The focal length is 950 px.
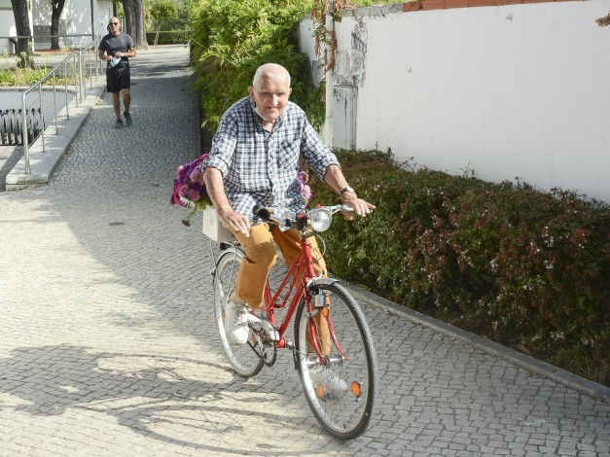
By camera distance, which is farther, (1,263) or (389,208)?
(1,263)

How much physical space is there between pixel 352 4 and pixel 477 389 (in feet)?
19.8

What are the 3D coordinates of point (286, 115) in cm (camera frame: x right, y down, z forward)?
(-10, -60, 506)

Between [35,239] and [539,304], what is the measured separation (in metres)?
5.65

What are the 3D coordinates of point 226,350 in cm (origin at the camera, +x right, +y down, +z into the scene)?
(-47, 73, 570)

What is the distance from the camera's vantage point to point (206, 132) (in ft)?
53.7

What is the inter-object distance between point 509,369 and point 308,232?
1686 millimetres

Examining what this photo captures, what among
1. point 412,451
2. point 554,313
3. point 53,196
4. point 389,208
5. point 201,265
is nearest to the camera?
point 412,451

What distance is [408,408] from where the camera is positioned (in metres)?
5.02

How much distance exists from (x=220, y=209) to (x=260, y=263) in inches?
18.6

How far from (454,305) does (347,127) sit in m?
4.03

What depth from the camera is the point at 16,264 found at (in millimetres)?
8448

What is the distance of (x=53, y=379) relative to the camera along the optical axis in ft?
18.2

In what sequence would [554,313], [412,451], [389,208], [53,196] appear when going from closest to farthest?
[412,451], [554,313], [389,208], [53,196]

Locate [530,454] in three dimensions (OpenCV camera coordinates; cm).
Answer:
(105, 105, 441)

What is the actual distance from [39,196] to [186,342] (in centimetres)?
611

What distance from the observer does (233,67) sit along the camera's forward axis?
42.5ft

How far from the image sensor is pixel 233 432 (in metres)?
4.75

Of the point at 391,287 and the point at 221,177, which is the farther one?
the point at 391,287

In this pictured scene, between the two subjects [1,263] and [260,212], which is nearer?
[260,212]

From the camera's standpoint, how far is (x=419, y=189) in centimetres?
682

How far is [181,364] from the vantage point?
227 inches

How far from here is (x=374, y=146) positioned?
960 cm
